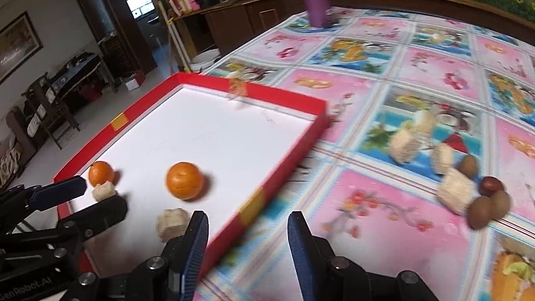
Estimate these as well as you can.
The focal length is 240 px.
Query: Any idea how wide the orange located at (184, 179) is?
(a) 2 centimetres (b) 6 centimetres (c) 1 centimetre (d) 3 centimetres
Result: d
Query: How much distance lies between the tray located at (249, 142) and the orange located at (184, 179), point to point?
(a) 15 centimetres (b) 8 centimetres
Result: b
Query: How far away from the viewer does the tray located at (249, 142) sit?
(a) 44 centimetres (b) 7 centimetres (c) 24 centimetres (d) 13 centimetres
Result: c
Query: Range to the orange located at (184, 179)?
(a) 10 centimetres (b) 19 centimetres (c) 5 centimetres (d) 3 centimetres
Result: b
